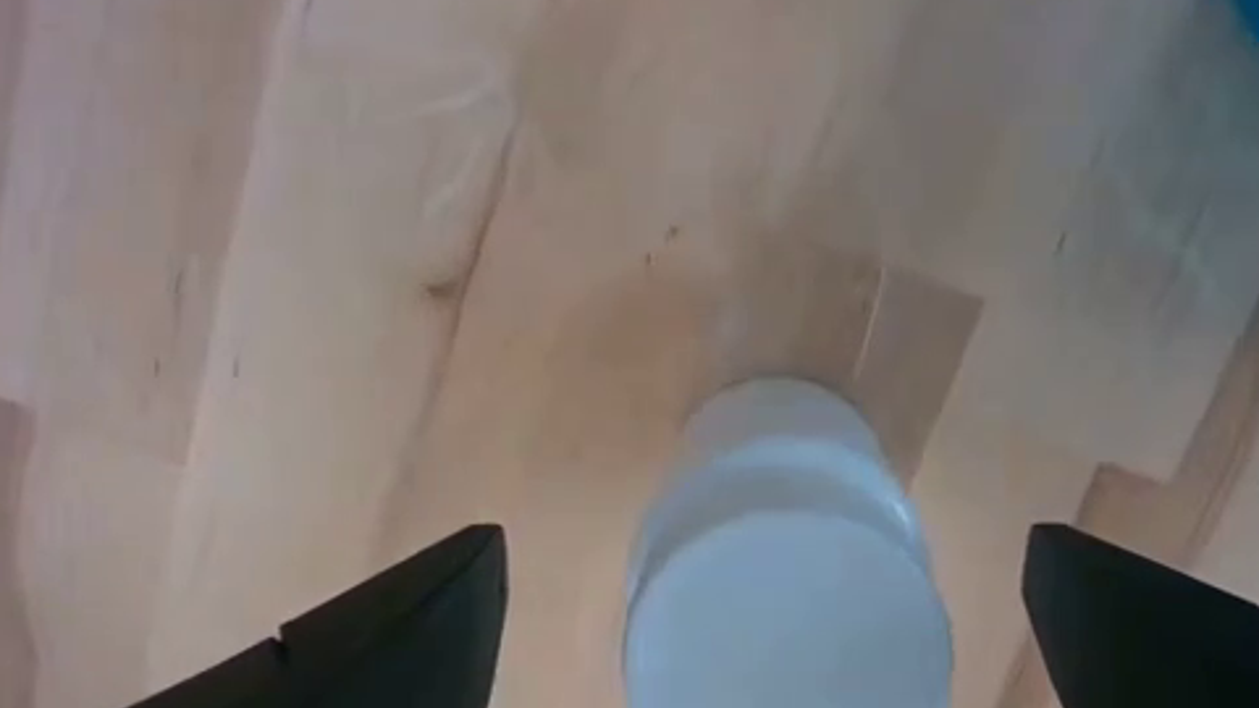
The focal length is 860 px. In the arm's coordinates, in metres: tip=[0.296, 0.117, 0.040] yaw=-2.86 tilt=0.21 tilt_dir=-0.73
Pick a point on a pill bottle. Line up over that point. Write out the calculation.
Pill bottle: pixel (788, 596)
Going straight down, the gripper lands at: (789, 574)
Gap right in the picture: about 0.000 m
Gap up in the picture: about 0.005 m, after correcting for the viewing angle (in raw pixels, the point is below the landing spot)
Picture right, in the arm's axes = (cos(yaw), sin(yaw)) = (cos(-2.86), sin(-2.86)) = (-0.961, -0.278)
Picture up, in the arm's axes = (-sin(yaw), cos(yaw)) = (0.278, -0.961)
Move = gap right * picture right + gap up * picture up = 0.000 * (-0.961, -0.278) + 0.005 * (0.278, -0.961) = (0.001, -0.005) m
Target = tip + move = (0.296, 0.117) + (0.001, -0.005) = (0.297, 0.112) m
Distance to move = sqrt(0.001^2 + (-0.005)^2) = 0.005 m
Lined up already (within 0.02 m)? 0.005 < 0.02, so yes
